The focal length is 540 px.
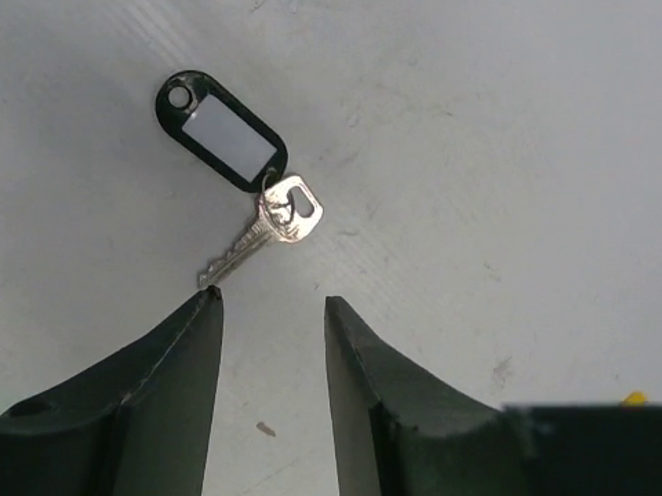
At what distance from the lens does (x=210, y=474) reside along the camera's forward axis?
8.95 inches

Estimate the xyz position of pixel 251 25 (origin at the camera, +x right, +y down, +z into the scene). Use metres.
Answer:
(-0.024, -0.067, 0.160)

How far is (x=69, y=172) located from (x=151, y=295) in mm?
50

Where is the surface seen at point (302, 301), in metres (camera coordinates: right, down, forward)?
(-0.011, 0.021, 0.211)

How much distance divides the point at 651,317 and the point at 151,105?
0.30 metres

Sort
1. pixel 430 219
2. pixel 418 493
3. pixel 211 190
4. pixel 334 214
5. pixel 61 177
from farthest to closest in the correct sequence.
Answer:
pixel 430 219 > pixel 334 214 > pixel 211 190 > pixel 61 177 > pixel 418 493

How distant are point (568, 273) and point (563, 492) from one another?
26.5cm

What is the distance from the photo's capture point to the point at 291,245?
19.9 cm

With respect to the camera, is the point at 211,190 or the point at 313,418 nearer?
the point at 211,190

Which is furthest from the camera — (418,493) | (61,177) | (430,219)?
(430,219)

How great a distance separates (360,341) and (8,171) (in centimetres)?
11.2

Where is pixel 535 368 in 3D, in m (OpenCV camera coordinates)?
(0.109, 0.064, 0.298)

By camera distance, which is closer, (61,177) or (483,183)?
(61,177)

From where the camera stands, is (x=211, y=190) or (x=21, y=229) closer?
(x=21, y=229)

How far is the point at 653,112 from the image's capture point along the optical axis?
254 millimetres

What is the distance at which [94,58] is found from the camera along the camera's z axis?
14.5 cm

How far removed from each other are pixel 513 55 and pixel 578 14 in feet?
0.10

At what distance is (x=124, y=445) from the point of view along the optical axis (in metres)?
0.07

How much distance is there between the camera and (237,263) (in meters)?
0.19

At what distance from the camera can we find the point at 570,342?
302 mm

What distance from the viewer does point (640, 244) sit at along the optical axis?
0.29 meters

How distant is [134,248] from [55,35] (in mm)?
67

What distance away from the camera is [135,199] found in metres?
0.17
